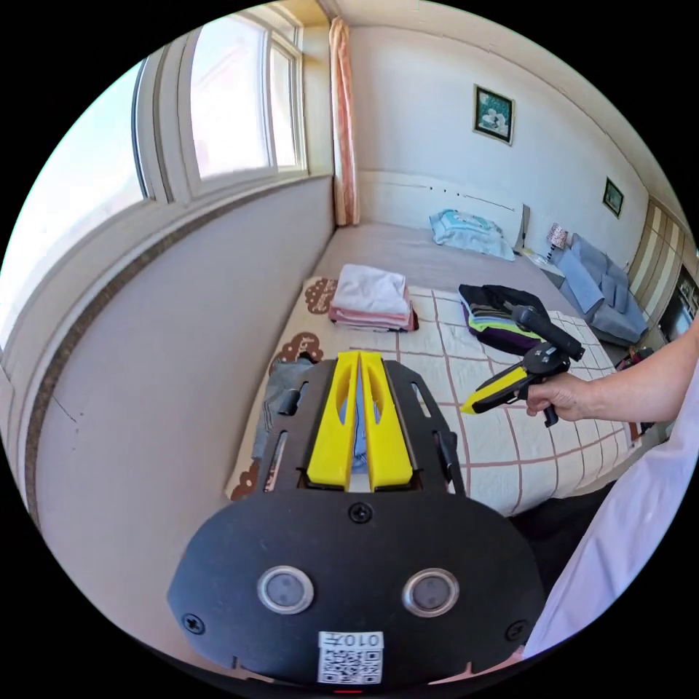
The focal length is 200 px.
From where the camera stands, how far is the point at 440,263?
1313 millimetres

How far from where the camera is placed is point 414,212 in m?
1.78

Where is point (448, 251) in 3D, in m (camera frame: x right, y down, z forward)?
(0.805, -0.874, 1.468)

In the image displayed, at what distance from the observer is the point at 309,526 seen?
43mm

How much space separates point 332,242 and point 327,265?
0.40 meters

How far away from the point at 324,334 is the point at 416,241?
1.34 meters

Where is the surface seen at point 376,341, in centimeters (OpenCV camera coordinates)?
(10.1, -6.4, 83.6)

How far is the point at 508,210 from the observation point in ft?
4.91

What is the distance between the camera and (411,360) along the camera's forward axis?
0.77 meters

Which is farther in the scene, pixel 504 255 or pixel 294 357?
pixel 504 255

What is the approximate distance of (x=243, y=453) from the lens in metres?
0.58

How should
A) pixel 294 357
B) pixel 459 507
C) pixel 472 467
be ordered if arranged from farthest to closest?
1. pixel 294 357
2. pixel 472 467
3. pixel 459 507

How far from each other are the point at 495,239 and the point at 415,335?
1644 mm

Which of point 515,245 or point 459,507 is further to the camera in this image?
point 515,245

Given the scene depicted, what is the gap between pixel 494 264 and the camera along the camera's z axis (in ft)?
4.59

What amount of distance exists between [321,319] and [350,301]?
0.17 meters

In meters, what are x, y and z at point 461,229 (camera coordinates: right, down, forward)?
(1.011, -1.160, 1.503)

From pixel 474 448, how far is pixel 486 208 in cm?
239.4

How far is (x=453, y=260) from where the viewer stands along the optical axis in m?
1.37

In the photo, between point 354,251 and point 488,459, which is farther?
point 354,251

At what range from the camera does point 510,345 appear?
76.7cm

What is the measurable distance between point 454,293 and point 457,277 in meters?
0.24

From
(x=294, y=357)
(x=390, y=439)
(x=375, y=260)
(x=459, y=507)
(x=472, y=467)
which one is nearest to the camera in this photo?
(x=459, y=507)
